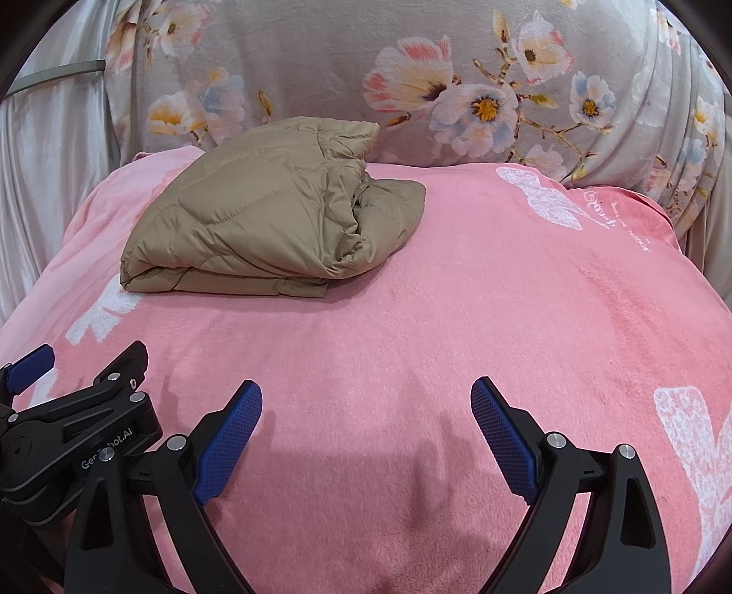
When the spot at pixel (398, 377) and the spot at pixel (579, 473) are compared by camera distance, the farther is the spot at pixel (398, 377).
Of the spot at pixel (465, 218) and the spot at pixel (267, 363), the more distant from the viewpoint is the spot at pixel (465, 218).
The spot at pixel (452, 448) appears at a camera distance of 13.3 centimetres.
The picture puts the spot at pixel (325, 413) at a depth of 15.1 centimetres.
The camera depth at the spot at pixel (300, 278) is 22.5 centimetres.
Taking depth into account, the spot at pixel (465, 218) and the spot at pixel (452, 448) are 31.2 centimetres apart.
